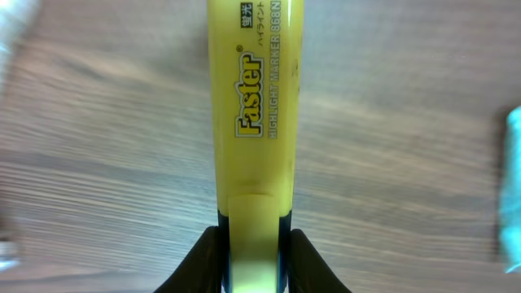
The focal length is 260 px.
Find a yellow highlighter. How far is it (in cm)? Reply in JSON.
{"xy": [254, 27], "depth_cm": 6.6}
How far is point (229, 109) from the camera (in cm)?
7.3
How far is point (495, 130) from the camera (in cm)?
18.4
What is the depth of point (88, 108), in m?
0.177
